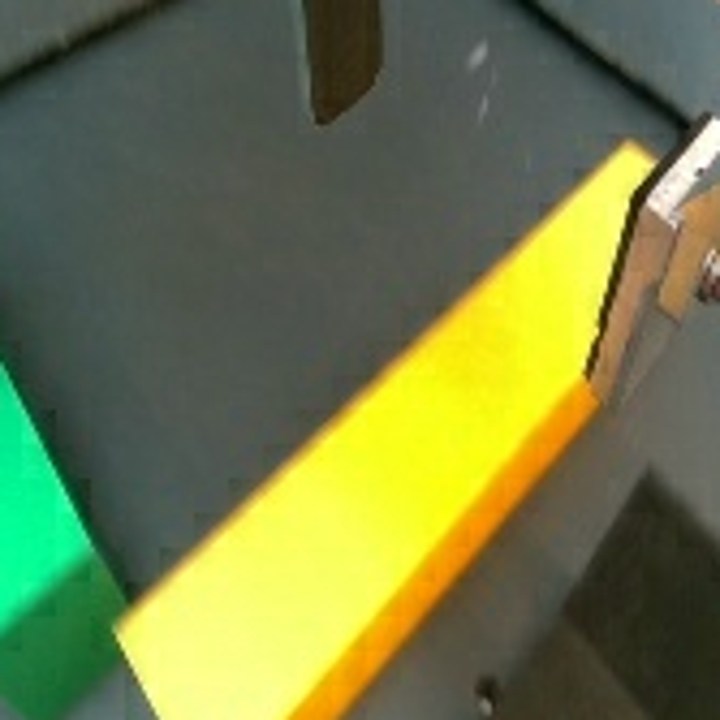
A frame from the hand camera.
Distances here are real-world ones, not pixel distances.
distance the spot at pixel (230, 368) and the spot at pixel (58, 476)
74 millimetres
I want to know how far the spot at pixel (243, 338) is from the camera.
242 millimetres
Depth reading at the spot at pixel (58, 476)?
171 millimetres
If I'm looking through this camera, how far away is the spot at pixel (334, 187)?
276 millimetres
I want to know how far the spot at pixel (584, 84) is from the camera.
308 millimetres
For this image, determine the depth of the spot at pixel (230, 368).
236 millimetres
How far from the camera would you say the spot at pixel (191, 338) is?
242 millimetres
